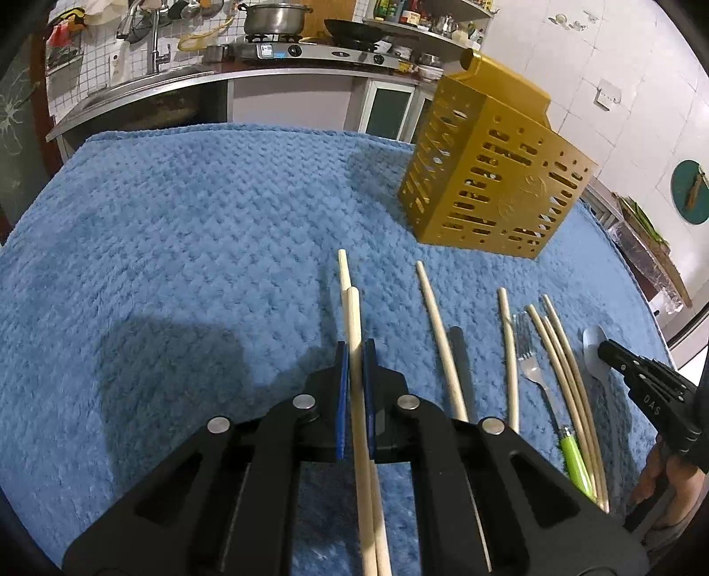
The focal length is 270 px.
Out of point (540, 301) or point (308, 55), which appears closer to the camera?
point (540, 301)

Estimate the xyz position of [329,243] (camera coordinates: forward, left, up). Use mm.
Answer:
(194, 17, 28)

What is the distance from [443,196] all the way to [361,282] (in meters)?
0.087

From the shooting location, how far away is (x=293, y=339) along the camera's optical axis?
0.144 m

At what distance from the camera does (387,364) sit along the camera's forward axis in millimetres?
145

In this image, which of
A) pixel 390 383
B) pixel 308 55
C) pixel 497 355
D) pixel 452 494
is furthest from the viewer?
pixel 308 55

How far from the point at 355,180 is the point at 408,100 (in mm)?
1212

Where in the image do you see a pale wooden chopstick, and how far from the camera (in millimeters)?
[352, 310], 135 millimeters

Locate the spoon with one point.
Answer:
(591,343)

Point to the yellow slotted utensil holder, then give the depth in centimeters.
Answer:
(491, 177), 17.2 centimeters

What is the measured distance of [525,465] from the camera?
4.5 centimetres

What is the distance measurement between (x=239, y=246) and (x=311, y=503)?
0.528 feet

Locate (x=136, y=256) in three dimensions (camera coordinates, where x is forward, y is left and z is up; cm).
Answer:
(15.0, 15.6, 1.9)

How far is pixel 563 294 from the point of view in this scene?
22.9 centimetres

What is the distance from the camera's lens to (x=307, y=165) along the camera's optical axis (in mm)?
259

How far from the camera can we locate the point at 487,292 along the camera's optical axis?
0.200 metres

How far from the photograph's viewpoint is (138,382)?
0.342ft

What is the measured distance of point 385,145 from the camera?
1.091 feet

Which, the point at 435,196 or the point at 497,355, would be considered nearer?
the point at 497,355

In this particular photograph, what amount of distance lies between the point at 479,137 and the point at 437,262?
0.101 metres
